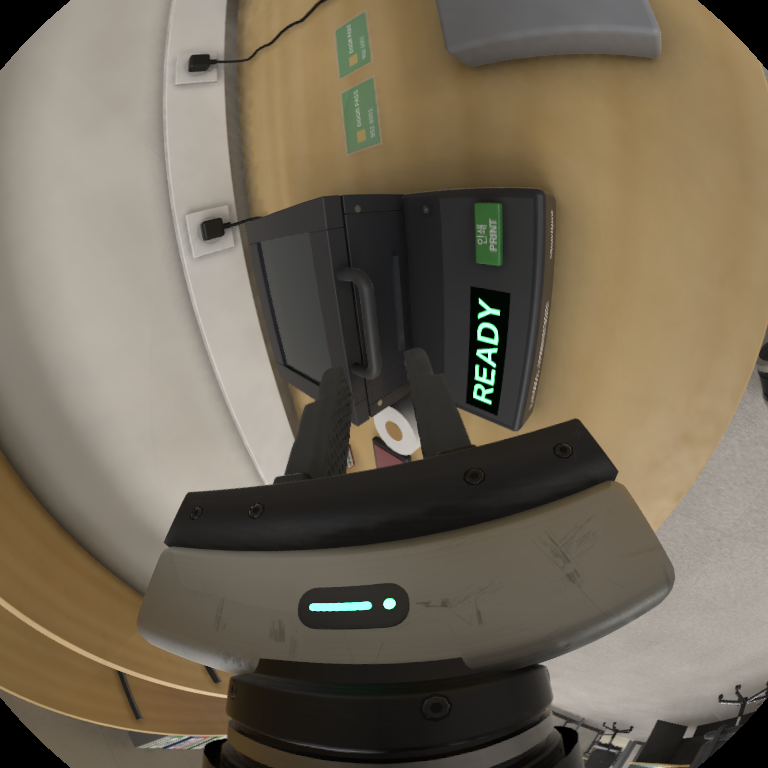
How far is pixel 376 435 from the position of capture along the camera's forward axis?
503 millimetres

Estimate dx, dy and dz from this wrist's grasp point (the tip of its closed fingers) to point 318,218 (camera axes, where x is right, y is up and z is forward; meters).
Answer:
(-0.043, 0.114, 0.036)

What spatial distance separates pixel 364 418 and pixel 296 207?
19.6 cm

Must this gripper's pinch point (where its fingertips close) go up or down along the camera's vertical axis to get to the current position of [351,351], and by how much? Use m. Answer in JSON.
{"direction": "up", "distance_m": 0.022}

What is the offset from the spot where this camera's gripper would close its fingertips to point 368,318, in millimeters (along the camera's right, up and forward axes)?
(-7, 41, 53)

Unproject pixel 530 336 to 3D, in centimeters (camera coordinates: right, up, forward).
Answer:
(10.7, 3.5, 19.9)

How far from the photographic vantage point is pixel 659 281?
0.449 feet

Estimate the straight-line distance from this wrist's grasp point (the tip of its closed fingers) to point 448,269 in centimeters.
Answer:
12.5

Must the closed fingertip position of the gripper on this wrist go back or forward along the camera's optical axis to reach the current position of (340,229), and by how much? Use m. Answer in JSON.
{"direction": "forward", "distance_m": 0.043}

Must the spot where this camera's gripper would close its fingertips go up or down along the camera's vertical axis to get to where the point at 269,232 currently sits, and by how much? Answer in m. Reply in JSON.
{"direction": "up", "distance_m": 0.139}

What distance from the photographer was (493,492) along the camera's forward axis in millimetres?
53

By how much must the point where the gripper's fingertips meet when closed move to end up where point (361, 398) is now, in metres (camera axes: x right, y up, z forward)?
(-0.017, -0.018, 0.117)

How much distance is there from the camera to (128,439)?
0.448 metres

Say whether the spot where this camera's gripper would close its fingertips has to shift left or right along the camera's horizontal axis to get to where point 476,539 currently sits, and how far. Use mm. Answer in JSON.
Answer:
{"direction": "right", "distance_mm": 19}

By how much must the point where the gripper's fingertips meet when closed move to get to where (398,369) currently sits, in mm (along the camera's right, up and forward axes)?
(18, 10, 142)

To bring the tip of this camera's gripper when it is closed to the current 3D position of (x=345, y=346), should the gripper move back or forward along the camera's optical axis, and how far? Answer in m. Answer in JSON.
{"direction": "forward", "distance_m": 0.084}

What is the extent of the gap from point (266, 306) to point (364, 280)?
174mm

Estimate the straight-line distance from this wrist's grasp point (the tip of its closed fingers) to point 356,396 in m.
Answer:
0.114

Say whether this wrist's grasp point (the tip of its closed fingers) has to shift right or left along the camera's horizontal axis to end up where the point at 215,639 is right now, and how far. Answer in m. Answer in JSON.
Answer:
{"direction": "left", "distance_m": 0.027}

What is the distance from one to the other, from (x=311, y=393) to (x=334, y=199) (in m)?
0.205
